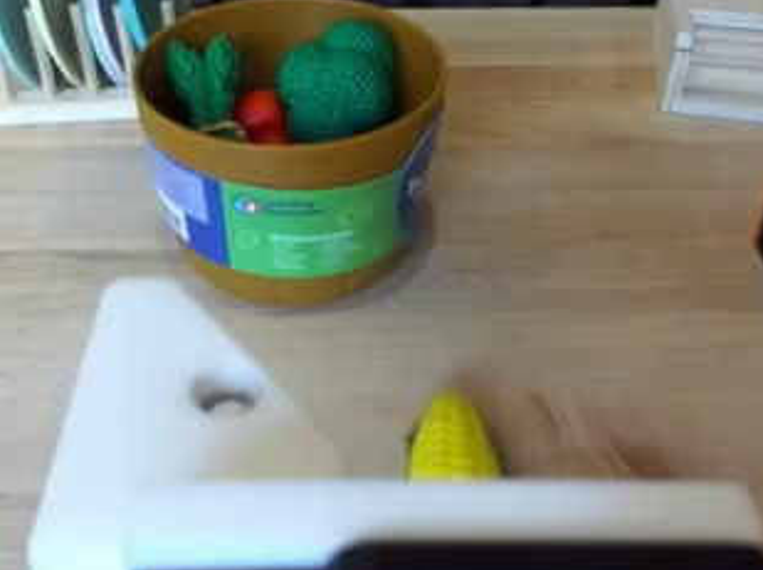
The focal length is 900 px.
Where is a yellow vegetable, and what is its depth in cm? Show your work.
Pixel: (455, 440)
Edge pixels: (412, 436), (488, 433)
Size in the image = √((488 - 412)² + (436 - 433)²) = 76 px
True size ≈ 2.8 cm
Depth = focal length × true size / size in the image = 900 × 2.8 / 76 = 33.2 cm
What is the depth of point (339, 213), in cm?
36.9
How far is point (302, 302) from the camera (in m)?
0.407
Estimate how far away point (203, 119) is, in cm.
40.8
